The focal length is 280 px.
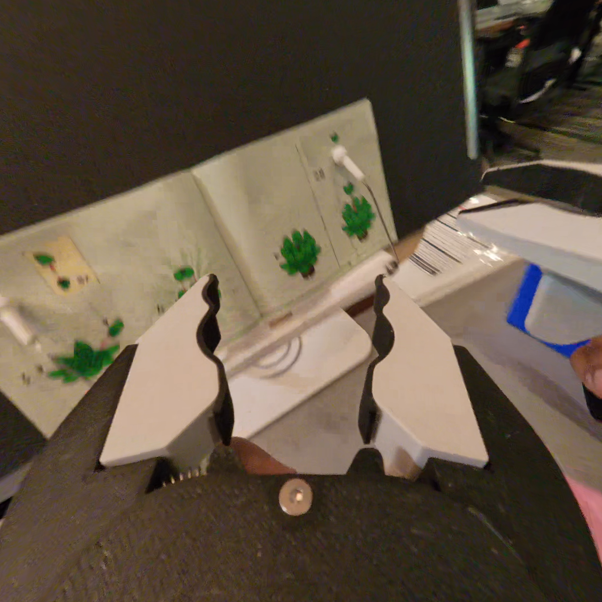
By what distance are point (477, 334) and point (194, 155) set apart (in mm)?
341

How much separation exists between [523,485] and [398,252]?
21.2cm

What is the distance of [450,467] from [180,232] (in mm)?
157

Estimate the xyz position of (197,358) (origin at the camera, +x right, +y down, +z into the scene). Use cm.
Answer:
(-3.1, 1.8, 8.4)

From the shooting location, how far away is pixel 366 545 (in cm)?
4.4

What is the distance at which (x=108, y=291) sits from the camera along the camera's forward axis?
14.7 centimetres

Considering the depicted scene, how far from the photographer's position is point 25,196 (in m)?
0.126

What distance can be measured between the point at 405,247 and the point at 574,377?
0.224 metres

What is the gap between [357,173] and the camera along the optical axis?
194 millimetres

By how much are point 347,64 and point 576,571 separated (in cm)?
24.2

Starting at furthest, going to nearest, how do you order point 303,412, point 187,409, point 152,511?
1. point 303,412
2. point 187,409
3. point 152,511

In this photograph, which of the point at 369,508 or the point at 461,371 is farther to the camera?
the point at 461,371

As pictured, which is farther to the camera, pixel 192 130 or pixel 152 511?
pixel 192 130

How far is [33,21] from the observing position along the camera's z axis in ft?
0.381

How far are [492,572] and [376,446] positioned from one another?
35mm

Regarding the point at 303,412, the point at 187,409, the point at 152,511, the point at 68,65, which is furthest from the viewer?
the point at 303,412

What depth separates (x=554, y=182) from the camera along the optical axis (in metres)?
0.137

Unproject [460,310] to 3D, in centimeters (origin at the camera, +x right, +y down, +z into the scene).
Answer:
(20.3, 1.2, 35.7)

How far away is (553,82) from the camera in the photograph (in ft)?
5.379

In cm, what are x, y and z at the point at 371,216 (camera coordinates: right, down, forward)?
(5.5, -6.6, 22.0)

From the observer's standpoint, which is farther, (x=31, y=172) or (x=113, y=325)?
(x=113, y=325)

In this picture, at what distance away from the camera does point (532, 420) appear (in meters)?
0.259

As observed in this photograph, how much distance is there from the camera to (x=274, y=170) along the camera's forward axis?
0.576 feet
